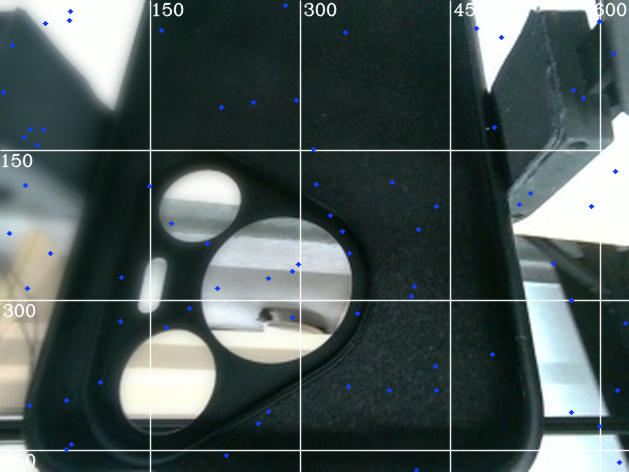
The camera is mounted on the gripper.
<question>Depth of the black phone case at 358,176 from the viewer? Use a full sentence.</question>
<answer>Seen from the camera, the black phone case at 358,176 lies at a depth of 78 millimeters.</answer>
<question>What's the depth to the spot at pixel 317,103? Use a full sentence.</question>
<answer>In camera coordinates, the spot at pixel 317,103 has a depth of 85 millimeters.</answer>
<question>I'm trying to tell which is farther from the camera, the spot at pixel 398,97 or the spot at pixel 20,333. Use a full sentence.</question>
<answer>Depth comparison of the spot at pixel 398,97 and the spot at pixel 20,333: the farther is the spot at pixel 20,333.</answer>
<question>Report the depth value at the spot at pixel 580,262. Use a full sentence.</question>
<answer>Looking through the camera, the spot at pixel 580,262 is about 1433 millimeters away.</answer>
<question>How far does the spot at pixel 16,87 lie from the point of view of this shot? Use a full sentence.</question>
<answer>The z-distance from the camera to the spot at pixel 16,87 is 68 millimeters.</answer>
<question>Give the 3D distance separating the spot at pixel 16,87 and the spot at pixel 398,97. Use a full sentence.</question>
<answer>In the real scene, the spot at pixel 16,87 and the spot at pixel 398,97 are separated by 65 millimeters, point to point.</answer>
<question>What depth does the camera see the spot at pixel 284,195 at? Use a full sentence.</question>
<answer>The camera is separated from the spot at pixel 284,195 by 78 millimeters.</answer>
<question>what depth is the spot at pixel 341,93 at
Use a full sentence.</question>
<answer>The spot at pixel 341,93 lies at roughly 86 millimeters from the camera.</answer>
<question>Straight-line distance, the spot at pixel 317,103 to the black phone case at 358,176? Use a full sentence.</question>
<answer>The actual distance between the spot at pixel 317,103 and the black phone case at 358,176 is close to 18 millimeters.</answer>
